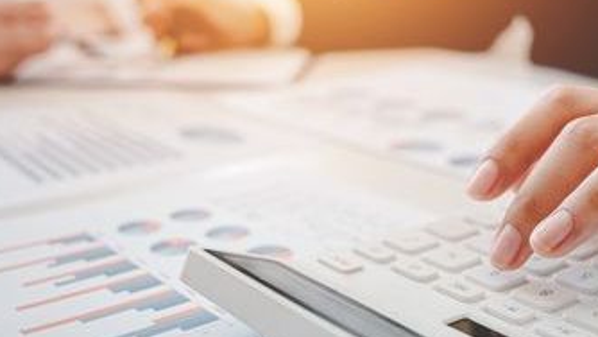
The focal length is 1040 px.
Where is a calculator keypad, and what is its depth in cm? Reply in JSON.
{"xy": [543, 285], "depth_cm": 30.6}
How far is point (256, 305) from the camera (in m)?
0.278
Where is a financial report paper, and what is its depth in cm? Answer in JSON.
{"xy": [409, 112], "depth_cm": 58.6}
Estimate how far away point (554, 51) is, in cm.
76.3
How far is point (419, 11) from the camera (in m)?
0.847
